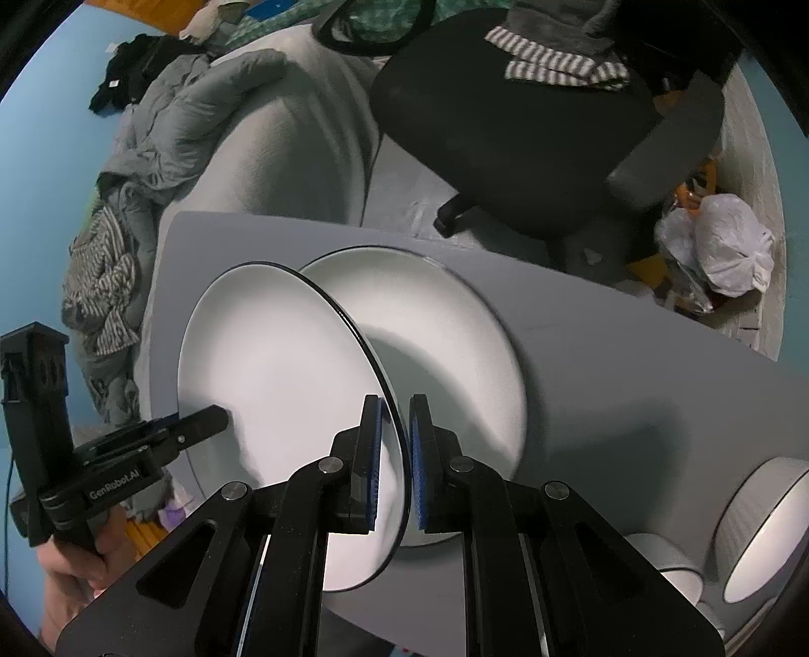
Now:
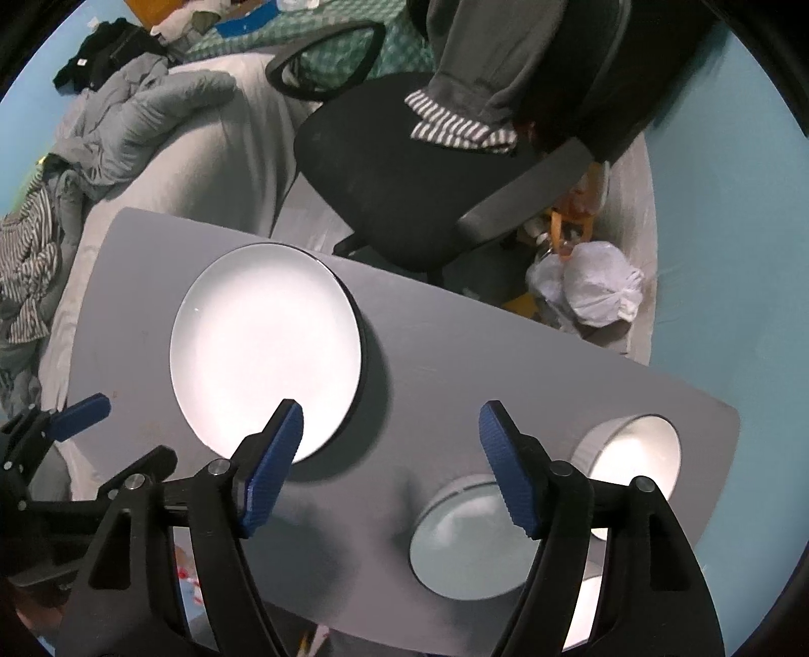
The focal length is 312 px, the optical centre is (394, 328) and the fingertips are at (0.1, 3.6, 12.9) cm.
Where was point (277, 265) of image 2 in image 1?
[383, 274]
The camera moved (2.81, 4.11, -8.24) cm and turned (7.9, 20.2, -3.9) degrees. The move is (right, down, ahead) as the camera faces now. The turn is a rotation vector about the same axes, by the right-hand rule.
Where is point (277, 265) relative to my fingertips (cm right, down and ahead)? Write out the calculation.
Same point in image 1: (383, 274)
Lens distortion: too large to triangulate
Depth by eye ≈ 23.9 cm
Right of the camera ≈ -9.5 cm
Down from the camera ≈ -5.2 cm
From the fingertips = (right, down, depth) - fingertips = (-9.5, -5.2, 23.9) - (0.1, 3.6, 12.9) = (-9.6, -8.8, 11.0) cm
Would closing now pinch that exact spot? no
